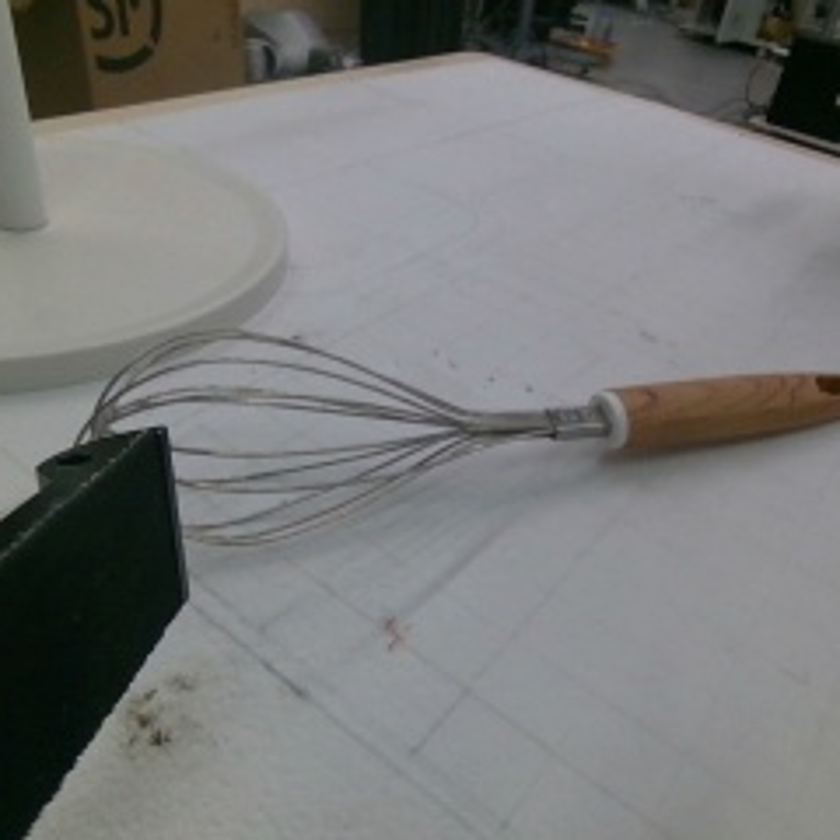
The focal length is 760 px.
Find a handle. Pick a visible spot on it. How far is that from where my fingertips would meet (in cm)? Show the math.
Where the fingertips would meet: pixel (534, 470), depth: about 11.4 cm
Handle: pixel (666, 414), depth: about 24.8 cm
Forward = object depth - fingertip depth = 24.8 - 11.4 = 13.4 cm
Right of the fingertips: about 5.5 cm
Down from the fingertips: about -0.9 cm
Straight-line distance = sqrt(forward^2 + right^2 + down^2) = sqrt(13.4^2 + 5.5^2 + (-0.9)^2) = 14.5 cm
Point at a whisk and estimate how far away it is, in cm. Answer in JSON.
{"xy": [292, 481], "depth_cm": 22.4}
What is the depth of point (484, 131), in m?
0.54
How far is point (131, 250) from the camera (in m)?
0.30
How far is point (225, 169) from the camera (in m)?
0.38
